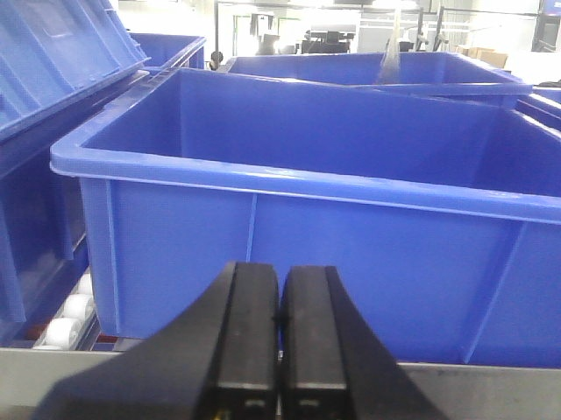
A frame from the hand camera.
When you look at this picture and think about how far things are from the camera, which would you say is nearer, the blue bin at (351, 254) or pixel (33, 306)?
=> the blue bin at (351, 254)
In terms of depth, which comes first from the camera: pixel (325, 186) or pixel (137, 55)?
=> pixel (325, 186)
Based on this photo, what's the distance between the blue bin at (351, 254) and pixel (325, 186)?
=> 7 cm
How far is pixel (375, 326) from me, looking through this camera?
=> 36 cm
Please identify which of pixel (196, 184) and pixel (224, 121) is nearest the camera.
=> pixel (196, 184)
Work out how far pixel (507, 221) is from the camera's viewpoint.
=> 32 cm
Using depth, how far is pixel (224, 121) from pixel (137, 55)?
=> 14 cm
